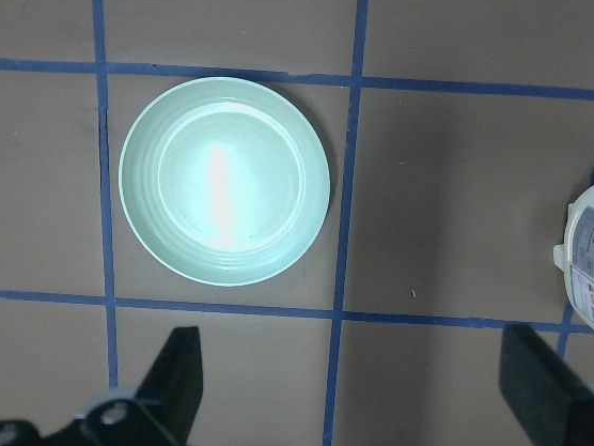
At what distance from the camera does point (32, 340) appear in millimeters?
Around 534 mm
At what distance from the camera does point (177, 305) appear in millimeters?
Around 519 mm
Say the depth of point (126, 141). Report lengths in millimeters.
Around 474 mm
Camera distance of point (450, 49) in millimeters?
Around 457 mm
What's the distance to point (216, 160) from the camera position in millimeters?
Around 484 mm
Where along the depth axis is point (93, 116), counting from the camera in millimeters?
Around 485 mm
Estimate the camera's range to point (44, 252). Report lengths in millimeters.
Around 515 mm
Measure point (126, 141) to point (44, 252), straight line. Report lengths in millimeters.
Around 151 mm
